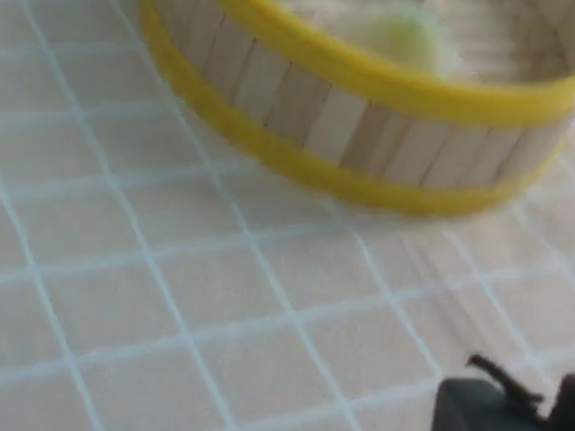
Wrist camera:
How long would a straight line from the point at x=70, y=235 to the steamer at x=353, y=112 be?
Just about 12.9 cm.
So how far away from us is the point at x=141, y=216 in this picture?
Somewhere near 45.4 cm.
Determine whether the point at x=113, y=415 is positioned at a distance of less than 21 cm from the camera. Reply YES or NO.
NO
